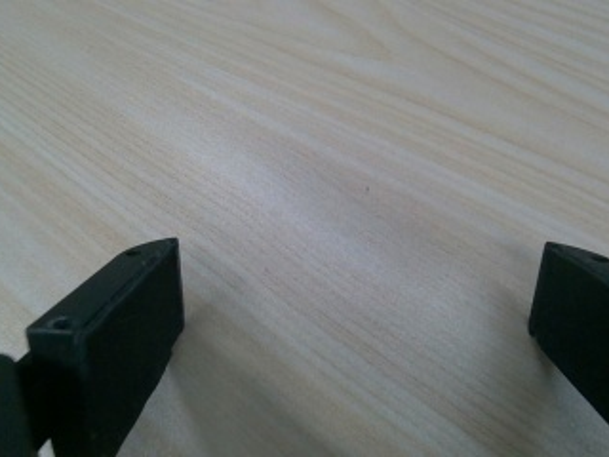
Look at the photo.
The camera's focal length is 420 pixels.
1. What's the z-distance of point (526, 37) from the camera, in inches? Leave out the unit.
5.9
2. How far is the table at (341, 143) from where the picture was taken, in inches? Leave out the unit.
5.0
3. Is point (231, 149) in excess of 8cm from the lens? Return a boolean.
True
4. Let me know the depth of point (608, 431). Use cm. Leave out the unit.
8.9
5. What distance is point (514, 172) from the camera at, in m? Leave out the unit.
0.122
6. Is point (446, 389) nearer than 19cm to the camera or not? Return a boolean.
True
